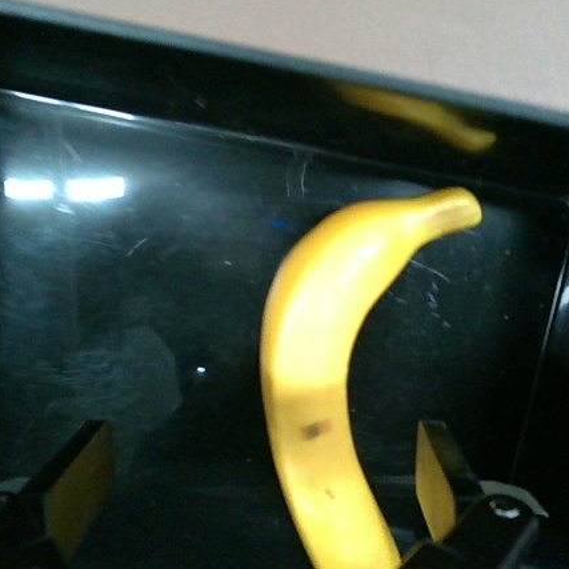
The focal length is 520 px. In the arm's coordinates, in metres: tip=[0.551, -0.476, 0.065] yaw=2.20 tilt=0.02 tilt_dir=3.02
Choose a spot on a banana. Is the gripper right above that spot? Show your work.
Banana: pixel (333, 329)
Spot straight below the gripper: (269, 414)
Gap right in the picture: about 0.025 m
Gap up in the picture: about 0.031 m
Picture right, in the arm's axes = (cos(yaw), sin(yaw)) = (cos(2.20), sin(2.20)) = (-0.589, 0.808)
Picture up, in the arm's axes = (-sin(yaw), cos(yaw)) = (-0.808, -0.589)
Move = gap right * picture right + gap up * picture up = 0.025 * (-0.589, 0.808) + 0.031 * (-0.808, -0.589) = (-0.040, 0.002) m
Target = tip + move = (0.551, -0.476) + (-0.040, 0.002) = (0.511, -0.474) m
Distance to move = sqrt((-0.040)^2 + 0.002^2) = 0.040 m
Lined up (within 0.02 m)? 0.040 >= 0.02, so no
